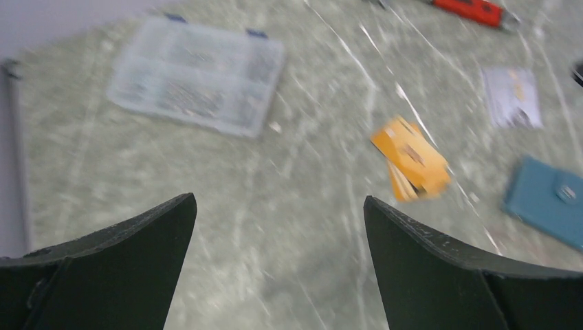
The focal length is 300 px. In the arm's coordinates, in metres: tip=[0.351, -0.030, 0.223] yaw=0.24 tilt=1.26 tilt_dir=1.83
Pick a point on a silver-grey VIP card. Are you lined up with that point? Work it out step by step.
Silver-grey VIP card: pixel (509, 82)
Going straight down, the gripper lands at: (293, 248)
Error right in the picture ≈ 0.293 m
Error up in the picture ≈ 0.223 m
Picture right, in the arm's axes = (cos(yaw), sin(yaw)) = (cos(0.24), sin(0.24)) = (0.971, 0.238)
Picture up, in the arm's axes = (-sin(yaw), cos(yaw)) = (-0.238, 0.971)
Move = error right × picture right + error up × picture up = 0.293 × (0.971, 0.238) + 0.223 × (-0.238, 0.971) = (0.231, 0.286) m
Goal = tip + move = (0.351, -0.030) + (0.231, 0.286) = (0.582, 0.256) m
Length of the move = √(0.231² + 0.286²) = 0.368 m
Lined up (within 0.02 m)? 0.368 ≥ 0.02, so no
